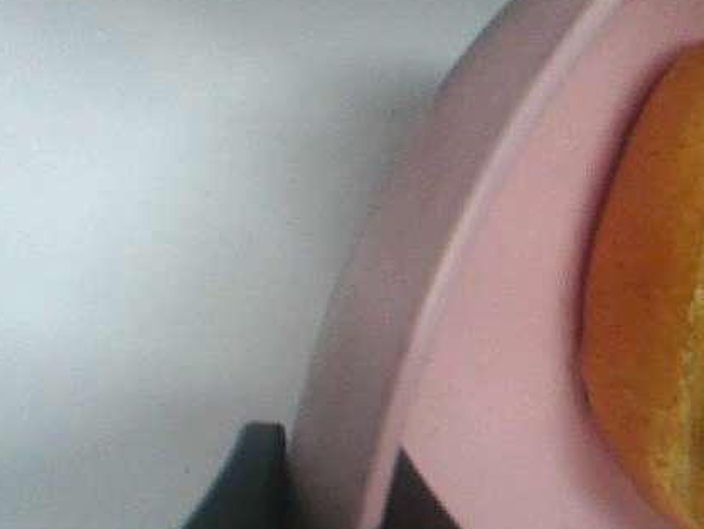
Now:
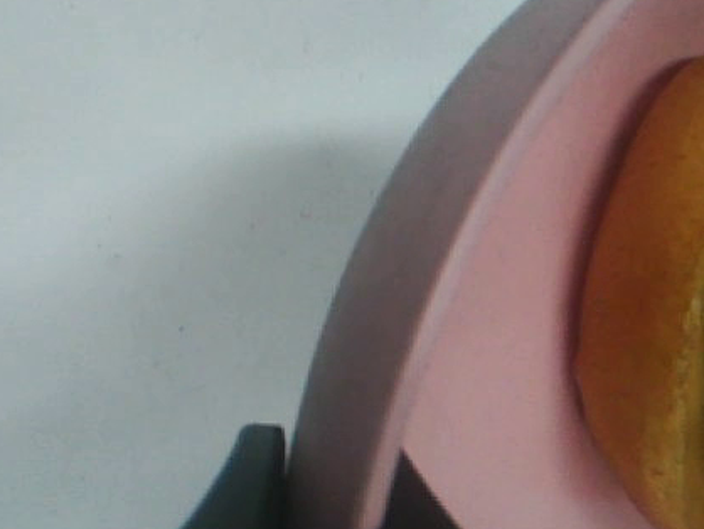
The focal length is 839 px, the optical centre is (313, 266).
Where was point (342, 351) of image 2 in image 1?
moved
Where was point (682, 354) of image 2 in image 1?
moved
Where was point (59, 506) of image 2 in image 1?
out of view
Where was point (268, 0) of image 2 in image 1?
out of view
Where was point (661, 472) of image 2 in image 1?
moved
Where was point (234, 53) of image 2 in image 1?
out of view
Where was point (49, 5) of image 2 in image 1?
out of view
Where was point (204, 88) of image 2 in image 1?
out of view
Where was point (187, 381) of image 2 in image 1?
out of view
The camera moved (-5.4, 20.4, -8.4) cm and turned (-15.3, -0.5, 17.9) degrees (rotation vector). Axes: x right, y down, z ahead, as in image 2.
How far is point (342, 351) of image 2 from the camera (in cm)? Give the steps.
Same point in image 1: it moved, so can't triangulate
Estimated depth ≈ 9.6 cm
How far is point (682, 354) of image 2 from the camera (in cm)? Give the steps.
Same point in image 1: it moved, so can't triangulate
Estimated depth ≈ 14.0 cm
